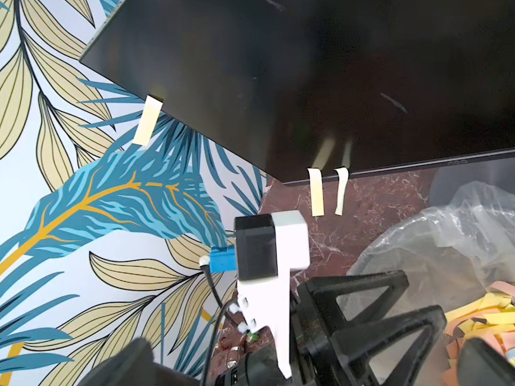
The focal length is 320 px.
1. tell me up or down in the wrist image to point at the monitor near [367, 33]
(A) down
(B) up
B
2. Along the approach axis only, how far from the fingertips to the monitor near [367, 33]?
(A) 14 centimeters
(B) 21 centimeters
B
3. Current distance from fingertips to the bag near [486, 239]?
(A) 23 centimeters
(B) 15 centimeters
A
4. Tell the distance of the fingers tips to the pale yellow sticky note near [154, 106].
(A) 40 centimeters
(B) 22 centimeters
A
5. From the wrist camera, does the monitor near [367, 33] show up left or right of the gripper?
(A) right
(B) left
A
